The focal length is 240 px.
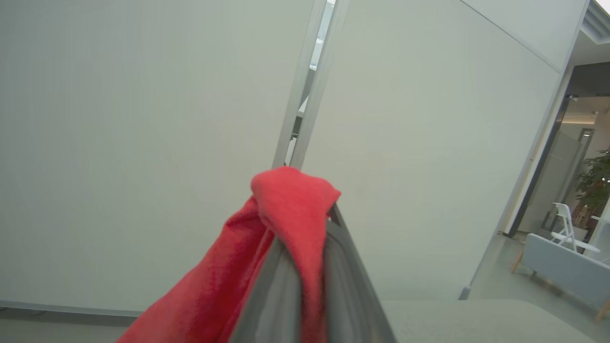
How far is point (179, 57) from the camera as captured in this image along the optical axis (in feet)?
1.785

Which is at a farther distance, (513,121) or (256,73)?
(513,121)

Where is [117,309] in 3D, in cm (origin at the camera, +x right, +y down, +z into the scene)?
(-55.8, 41.4, 67.4)

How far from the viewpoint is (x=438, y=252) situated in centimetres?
94.4

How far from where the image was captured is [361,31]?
0.642 meters

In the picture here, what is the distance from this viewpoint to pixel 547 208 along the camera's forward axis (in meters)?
3.240

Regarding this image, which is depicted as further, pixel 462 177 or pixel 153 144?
pixel 462 177

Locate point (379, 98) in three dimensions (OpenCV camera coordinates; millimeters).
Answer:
(227, -219, 706)

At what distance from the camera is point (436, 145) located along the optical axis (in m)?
0.803

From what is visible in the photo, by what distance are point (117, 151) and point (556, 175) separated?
4701 mm

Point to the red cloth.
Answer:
[295,199]

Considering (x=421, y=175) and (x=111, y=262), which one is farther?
(x=421, y=175)

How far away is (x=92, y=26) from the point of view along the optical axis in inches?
18.83

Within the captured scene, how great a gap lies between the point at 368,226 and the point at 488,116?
23.28 inches

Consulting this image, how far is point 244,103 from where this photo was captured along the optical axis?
613mm

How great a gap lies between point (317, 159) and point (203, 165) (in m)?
0.321

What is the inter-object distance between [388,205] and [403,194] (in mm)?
69

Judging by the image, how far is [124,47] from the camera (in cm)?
50.7
